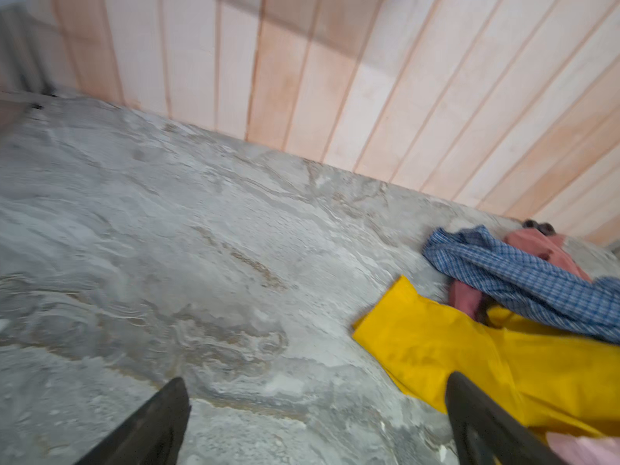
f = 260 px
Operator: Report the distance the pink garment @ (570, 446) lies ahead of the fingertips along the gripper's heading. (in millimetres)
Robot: 40
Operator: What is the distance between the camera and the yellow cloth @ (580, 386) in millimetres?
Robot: 216
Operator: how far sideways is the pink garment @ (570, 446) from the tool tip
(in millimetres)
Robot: 183 to the right
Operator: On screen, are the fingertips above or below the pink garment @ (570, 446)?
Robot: Above.
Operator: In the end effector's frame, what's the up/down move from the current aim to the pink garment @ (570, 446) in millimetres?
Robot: 119 down
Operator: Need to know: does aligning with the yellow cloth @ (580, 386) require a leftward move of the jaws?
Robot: No.
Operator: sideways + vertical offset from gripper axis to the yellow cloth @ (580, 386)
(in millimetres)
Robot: 222 to the right and 112 down
